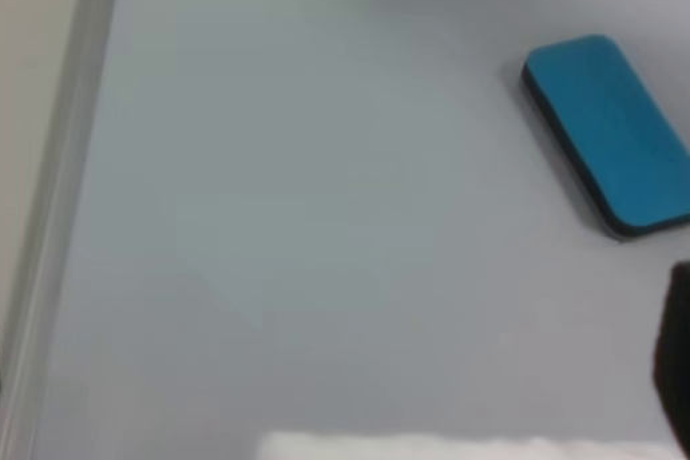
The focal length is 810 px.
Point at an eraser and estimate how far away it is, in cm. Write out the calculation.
Pixel: (611, 130)
Opposite edges: (568, 161), (659, 108)
Size in pixels = sqrt((659 - 568)**2 + (161 - 108)**2) = 105 px
Physical size ~ 5.1 cm
Distance = focal length * physical size / size in pixels = 810 * 5.1 / 105 = 39.3 cm
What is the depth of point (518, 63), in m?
0.438
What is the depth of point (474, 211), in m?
0.385
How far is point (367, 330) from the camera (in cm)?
35.1
